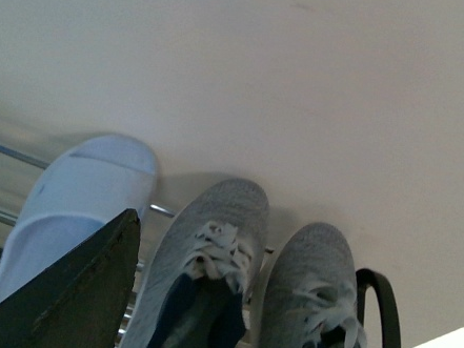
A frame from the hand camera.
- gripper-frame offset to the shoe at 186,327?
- left: 7.1 centimeters, then down: 18.8 centimeters, then forward: 10.2 centimeters
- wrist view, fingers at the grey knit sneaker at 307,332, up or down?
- down
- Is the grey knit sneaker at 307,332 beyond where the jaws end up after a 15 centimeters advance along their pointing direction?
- nope
